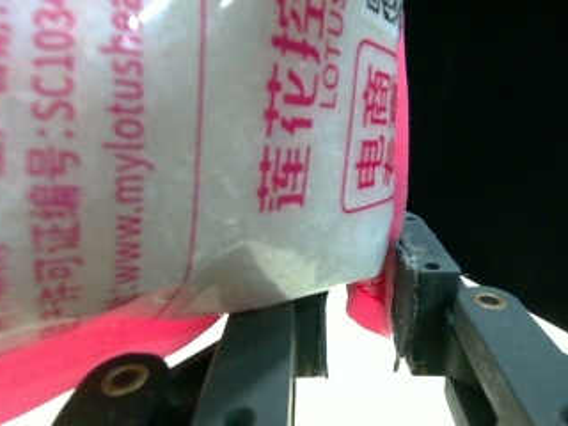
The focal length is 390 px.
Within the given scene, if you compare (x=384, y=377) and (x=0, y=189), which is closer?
(x=0, y=189)

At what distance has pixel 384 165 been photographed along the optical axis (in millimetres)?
72

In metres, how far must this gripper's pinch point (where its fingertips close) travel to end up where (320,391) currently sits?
0.107

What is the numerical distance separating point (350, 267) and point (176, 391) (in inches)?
1.49

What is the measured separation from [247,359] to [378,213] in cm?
3.7

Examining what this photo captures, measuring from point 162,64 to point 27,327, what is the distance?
38 millimetres

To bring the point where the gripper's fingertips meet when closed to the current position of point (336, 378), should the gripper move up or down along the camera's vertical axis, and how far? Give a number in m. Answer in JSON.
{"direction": "down", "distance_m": 0.076}

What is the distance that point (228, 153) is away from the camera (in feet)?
0.177

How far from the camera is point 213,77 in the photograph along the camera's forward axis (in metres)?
0.049

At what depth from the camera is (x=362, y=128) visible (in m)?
0.065

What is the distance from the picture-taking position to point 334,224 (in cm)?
7.0

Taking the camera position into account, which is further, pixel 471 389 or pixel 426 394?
pixel 426 394

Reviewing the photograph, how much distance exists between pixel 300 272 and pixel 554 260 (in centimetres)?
32.4

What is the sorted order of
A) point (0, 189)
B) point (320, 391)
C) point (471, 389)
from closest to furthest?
point (0, 189) → point (471, 389) → point (320, 391)

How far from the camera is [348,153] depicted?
65mm

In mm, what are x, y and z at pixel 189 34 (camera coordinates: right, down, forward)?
(-11, -21, 46)

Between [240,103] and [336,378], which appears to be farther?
[336,378]

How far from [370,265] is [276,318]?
24 millimetres

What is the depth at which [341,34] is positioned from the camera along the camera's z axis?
56 millimetres

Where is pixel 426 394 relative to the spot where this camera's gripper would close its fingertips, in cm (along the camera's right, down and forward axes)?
(5.3, 8.7, 8.1)

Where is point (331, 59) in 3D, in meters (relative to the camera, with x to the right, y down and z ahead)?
(0.007, -0.023, 0.056)

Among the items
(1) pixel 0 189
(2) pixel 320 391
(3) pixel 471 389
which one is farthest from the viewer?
(2) pixel 320 391

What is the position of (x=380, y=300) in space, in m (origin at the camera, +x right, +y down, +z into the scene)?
(0.023, 0.021, 0.090)

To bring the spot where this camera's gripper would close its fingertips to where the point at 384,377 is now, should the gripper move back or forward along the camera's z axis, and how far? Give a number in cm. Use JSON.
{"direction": "forward", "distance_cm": 8.7}

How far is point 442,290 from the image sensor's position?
0.240 ft

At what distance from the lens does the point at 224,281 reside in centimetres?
6.5

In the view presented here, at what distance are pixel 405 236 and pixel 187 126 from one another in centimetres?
5.8
